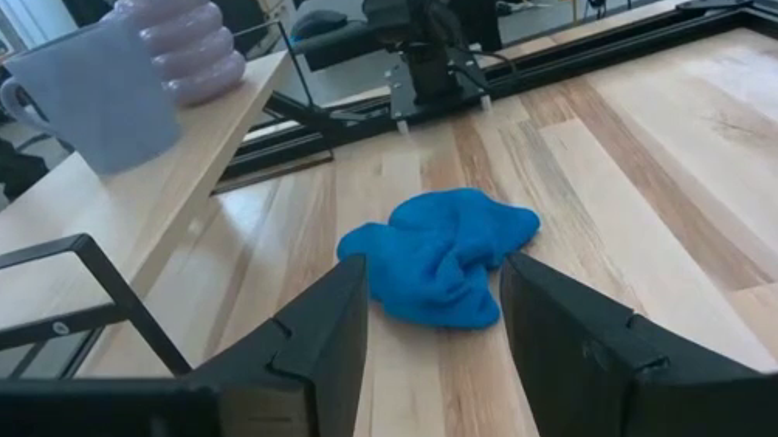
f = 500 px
Which way is the grey-blue mug @ x=96, y=98 from the fingertips, left or right, and how far?
left by 0.212 metres
Report the horizontal and vertical correction that brings the gripper in line with the lilac mug @ x=185, y=34.
left by 0.189 metres, up by 0.023 metres
What is the remaining forward travel for the fingers to reach the lilac mug @ x=185, y=34?
0.364 metres
